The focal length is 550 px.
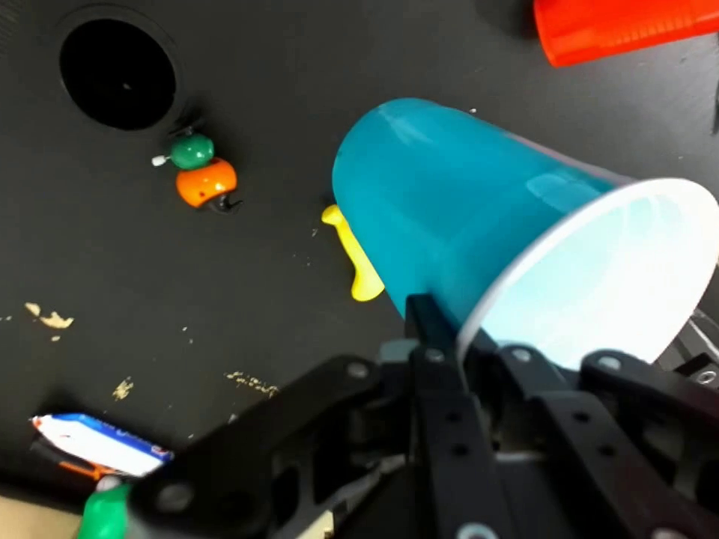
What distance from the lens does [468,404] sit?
4.00 inches

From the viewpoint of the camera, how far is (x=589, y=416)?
99 millimetres

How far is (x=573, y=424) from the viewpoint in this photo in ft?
0.32

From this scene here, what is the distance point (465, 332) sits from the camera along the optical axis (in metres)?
0.14

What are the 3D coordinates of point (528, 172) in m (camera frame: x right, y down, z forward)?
(0.047, -0.027, 0.157)

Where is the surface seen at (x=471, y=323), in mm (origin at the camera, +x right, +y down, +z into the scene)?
(28, 13, 137)

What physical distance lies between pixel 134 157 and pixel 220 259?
10.9 cm

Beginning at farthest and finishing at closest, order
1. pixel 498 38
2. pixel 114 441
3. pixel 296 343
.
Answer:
pixel 114 441
pixel 296 343
pixel 498 38

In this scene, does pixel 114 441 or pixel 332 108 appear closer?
pixel 332 108

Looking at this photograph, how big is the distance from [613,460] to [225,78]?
34.2 cm

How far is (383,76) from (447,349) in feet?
0.94

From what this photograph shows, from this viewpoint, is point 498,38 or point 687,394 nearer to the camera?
point 687,394

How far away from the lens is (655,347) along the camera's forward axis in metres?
0.19

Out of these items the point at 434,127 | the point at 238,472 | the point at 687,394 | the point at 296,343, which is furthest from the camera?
the point at 296,343

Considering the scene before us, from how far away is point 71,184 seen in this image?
40.0cm

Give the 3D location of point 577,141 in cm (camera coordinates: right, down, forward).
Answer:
(16.6, -9.8, 42.7)

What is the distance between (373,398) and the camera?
0.12m

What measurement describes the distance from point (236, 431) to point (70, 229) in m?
0.39

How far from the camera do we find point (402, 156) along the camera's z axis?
0.20 m

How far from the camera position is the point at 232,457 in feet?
0.30

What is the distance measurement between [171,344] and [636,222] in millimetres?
440

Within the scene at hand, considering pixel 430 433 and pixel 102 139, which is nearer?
pixel 430 433

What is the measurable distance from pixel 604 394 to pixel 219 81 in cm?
32.4
